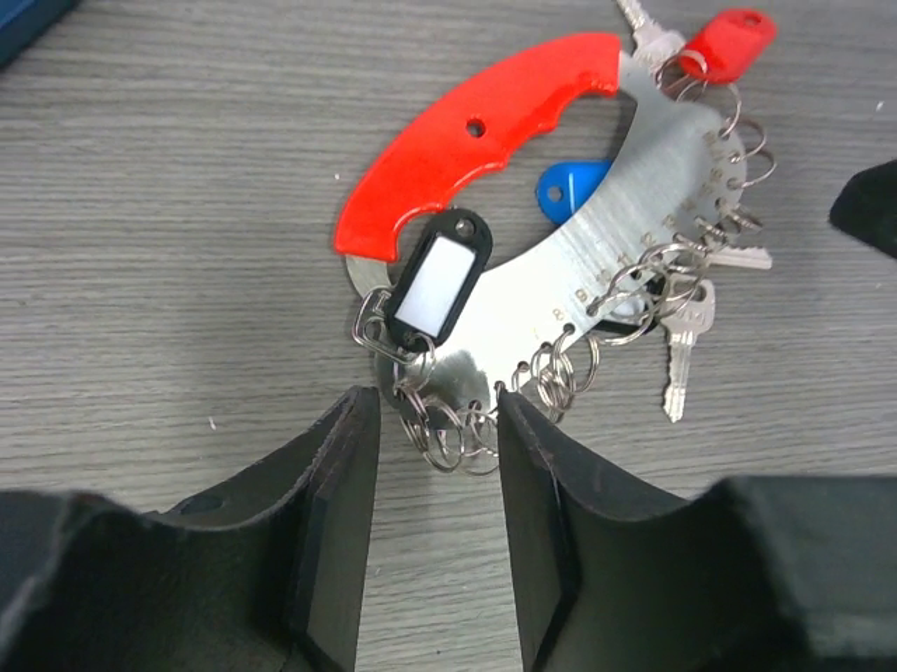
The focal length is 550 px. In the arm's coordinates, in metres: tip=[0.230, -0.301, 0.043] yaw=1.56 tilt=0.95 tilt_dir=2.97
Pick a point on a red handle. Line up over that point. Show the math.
Red handle: pixel (468, 133)
Spot straight below the gripper: (419, 400)
Offset right in the image ≈ 0.013 m
Offset up in the image ≈ 0.084 m
Image right, in the arm's axes = (cos(yaw), sin(yaw)) = (cos(1.56), sin(1.56)) = (0.011, 1.000)
Image up, in the arm's axes = (-sin(yaw), cos(yaw)) = (-1.000, 0.011)
Move = offset right × image right + offset up × image up = 0.013 × (0.011, 1.000) + 0.084 × (-1.000, 0.011) = (-0.084, 0.014) m
Target = tip + move = (0.230, -0.301) + (-0.084, 0.014) = (0.146, -0.287) m
Length of the move = √((-0.084)² + 0.014²) = 0.085 m
Already lined up (within 0.02 m)? 0.085 ≥ 0.02, so no
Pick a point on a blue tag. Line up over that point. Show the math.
Blue tag: pixel (568, 182)
Spot straight below the gripper: (419, 400)
Offset right in the image ≈ 0.050 m
Offset up in the image ≈ 0.074 m
Image right, in the arm's axes = (cos(yaw), sin(yaw)) = (cos(1.56), sin(1.56)) = (0.011, 1.000)
Image up, in the arm's axes = (-sin(yaw), cos(yaw)) = (-1.000, 0.011)
Move = offset right × image right + offset up × image up = 0.050 × (0.011, 1.000) + 0.074 × (-1.000, 0.011) = (-0.073, 0.051) m
Target = tip + move = (0.230, -0.301) + (-0.073, 0.051) = (0.157, -0.250) m
Length of the move = √((-0.073)² + 0.051²) = 0.089 m
Already lined up (within 0.02 m)? 0.089 ≥ 0.02, so no
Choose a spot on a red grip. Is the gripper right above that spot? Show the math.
Red grip: pixel (730, 42)
Spot straight below the gripper: (419, 400)
Offset right in the image ≈ 0.105 m
Offset up in the image ≈ 0.123 m
Image right, in the arm's axes = (cos(yaw), sin(yaw)) = (cos(1.56), sin(1.56)) = (0.011, 1.000)
Image up, in the arm's axes = (-sin(yaw), cos(yaw)) = (-1.000, 0.011)
Move = offset right × image right + offset up × image up = 0.105 × (0.011, 1.000) + 0.123 × (-1.000, 0.011) = (-0.122, 0.106) m
Target = tip + move = (0.230, -0.301) + (-0.122, 0.106) = (0.108, -0.195) m
Length of the move = √((-0.122)² + 0.106²) = 0.162 m
Lined up (within 0.02 m)? 0.162 ≥ 0.02, so no
